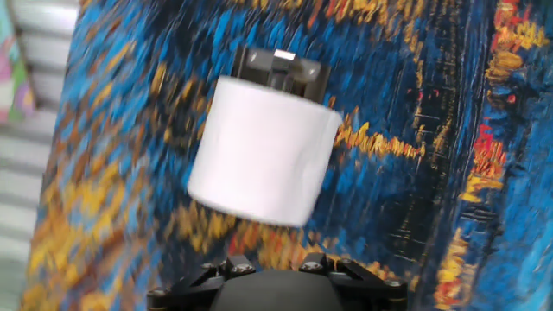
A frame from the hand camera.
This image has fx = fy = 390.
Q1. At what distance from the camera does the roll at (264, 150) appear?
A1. 31.7 cm

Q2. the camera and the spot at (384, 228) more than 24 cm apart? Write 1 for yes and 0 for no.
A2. 1

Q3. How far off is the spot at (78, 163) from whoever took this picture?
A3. 44.2 cm

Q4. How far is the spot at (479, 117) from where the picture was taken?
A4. 41.5 cm

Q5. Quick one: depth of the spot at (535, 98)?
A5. 41.0 cm

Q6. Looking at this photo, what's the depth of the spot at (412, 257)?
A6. 42.7 cm

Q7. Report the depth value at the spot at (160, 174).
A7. 43.7 cm

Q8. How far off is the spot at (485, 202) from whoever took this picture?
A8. 41.9 cm

